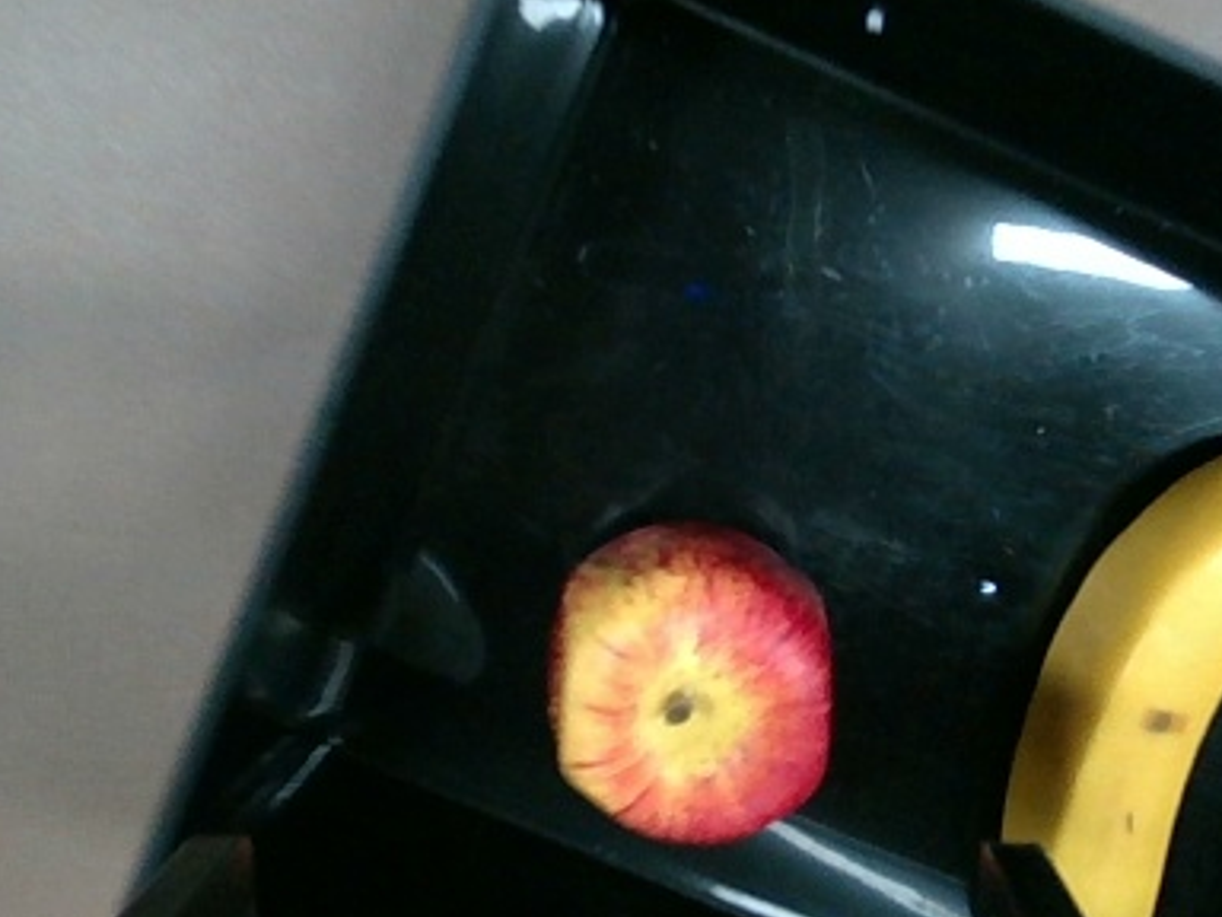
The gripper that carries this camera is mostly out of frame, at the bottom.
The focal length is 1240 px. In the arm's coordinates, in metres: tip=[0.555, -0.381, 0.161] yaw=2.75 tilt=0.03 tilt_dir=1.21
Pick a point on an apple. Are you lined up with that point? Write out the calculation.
Apple: pixel (688, 651)
Where the gripper would land: (646, 674)
Error right in the image ≈ 0.009 m
Error up in the image ≈ 0.004 m
Image right, in the arm's axes = (cos(yaw), sin(yaw)) = (cos(2.75), sin(2.75)) = (-0.924, 0.382)
Image up, in the arm's axes = (-sin(yaw), cos(yaw)) = (-0.382, -0.924)
Move = error right × image right + error up × image up = 0.009 × (-0.924, 0.382) + 0.004 × (-0.382, -0.924) = (-0.010, 0.000) m
New position = tip + move = (0.555, -0.381) + (-0.010, 0.000) = (0.545, -0.381) m
Length of the move = √((-0.010)² + 0.000²) = 0.010 m
Lined up (within 0.02 m)? 0.010 < 0.02, so yes
